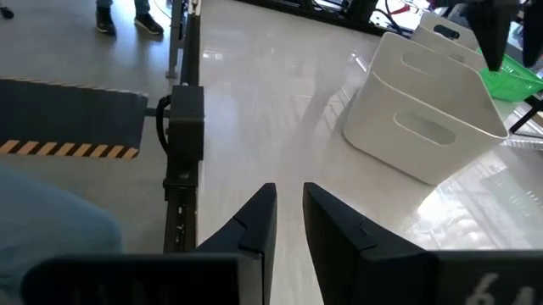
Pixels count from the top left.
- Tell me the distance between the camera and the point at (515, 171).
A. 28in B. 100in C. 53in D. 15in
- D
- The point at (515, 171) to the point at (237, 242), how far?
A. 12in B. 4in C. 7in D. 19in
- D
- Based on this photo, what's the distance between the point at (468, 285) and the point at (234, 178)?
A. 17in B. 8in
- B
